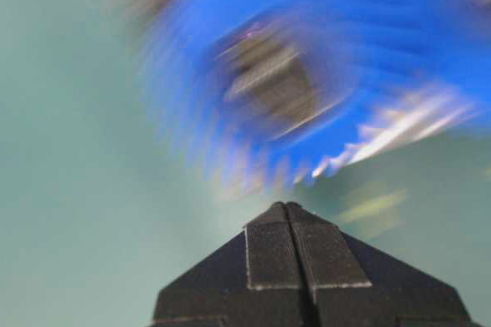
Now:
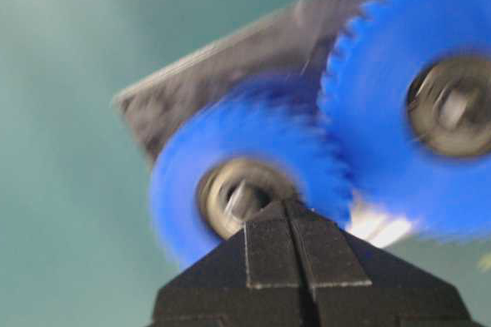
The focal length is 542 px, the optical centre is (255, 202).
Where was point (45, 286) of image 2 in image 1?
[87, 180]
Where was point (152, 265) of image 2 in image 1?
[204, 162]
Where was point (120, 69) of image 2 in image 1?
out of view
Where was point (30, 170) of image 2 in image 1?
[81, 51]
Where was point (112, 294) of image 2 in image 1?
[158, 191]
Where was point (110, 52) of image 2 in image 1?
out of view
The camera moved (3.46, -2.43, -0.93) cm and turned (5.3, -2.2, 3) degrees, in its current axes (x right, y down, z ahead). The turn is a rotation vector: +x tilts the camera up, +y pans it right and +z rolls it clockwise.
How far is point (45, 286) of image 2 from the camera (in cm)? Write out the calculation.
In image 1: (87, 180)
Lens distortion: small
With the camera's turn undone = (87, 180) rotated by (-5.3, 2.2, -3) degrees = (110, 238)
Shift in x = 110 - 45 = 65 px
Pixels from centre = 110 - 255 = -145 px
Depth = (focal length · move right - pixels from centre · move ahead) / shift = (542 · 3.46 - (-145) · (-0.93)) / 65 = (1875.32 - 134.85) / 65 = 1740.47 / 65 = 26.8 cm
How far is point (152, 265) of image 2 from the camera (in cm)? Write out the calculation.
In image 1: (204, 162)
Lens distortion: small
With the camera's turn undone = (204, 162) rotated by (-5.3, 2.2, -3) degrees = (224, 214)
Shift in x = 224 - 152 = 72 px
Pixels from centre = 224 - 255 = -31 px
Depth = (focal length · move right - pixels from centre · move ahead) / shift = (542 · 3.46 - (-31) · (-0.93)) / 72 = (1875.32 - 28.83) / 72 = 1846.49 / 72 = 25.6 cm
